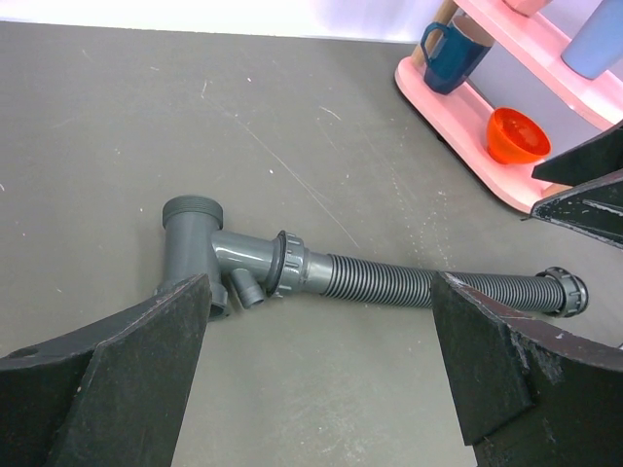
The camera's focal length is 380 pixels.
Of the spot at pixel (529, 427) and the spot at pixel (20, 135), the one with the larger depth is the spot at pixel (20, 135).
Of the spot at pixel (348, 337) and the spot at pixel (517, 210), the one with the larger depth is the spot at pixel (517, 210).
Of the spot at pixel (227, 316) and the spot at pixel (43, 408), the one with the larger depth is the spot at pixel (227, 316).
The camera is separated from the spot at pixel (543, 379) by 2.9 inches.
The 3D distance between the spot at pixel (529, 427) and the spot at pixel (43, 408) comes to 3.6 inches.
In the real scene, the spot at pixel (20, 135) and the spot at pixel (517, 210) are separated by 27.8 inches, point to point.
